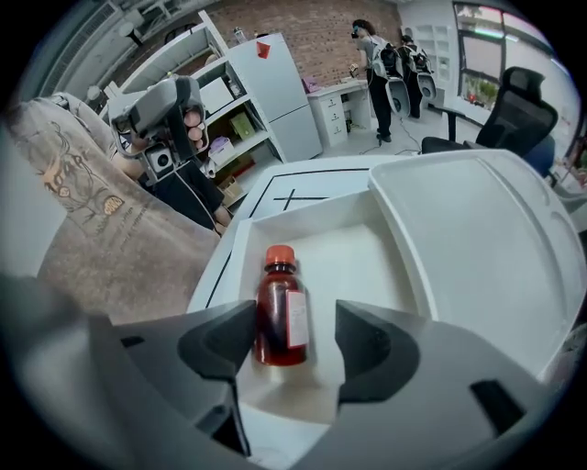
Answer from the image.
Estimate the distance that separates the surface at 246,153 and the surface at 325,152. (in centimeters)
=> Estimated: 117.7cm.
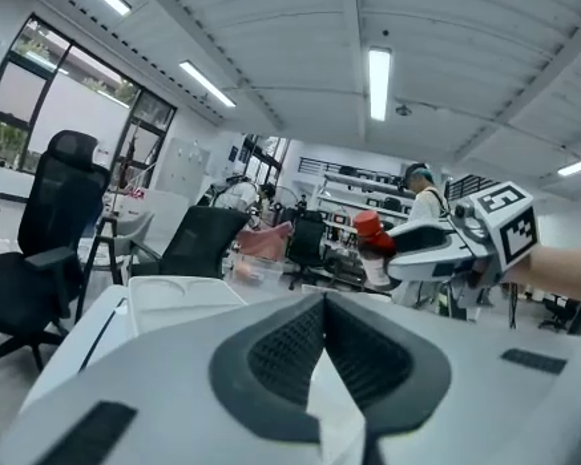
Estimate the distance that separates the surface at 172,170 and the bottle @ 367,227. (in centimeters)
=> Estimated: 442.3cm.
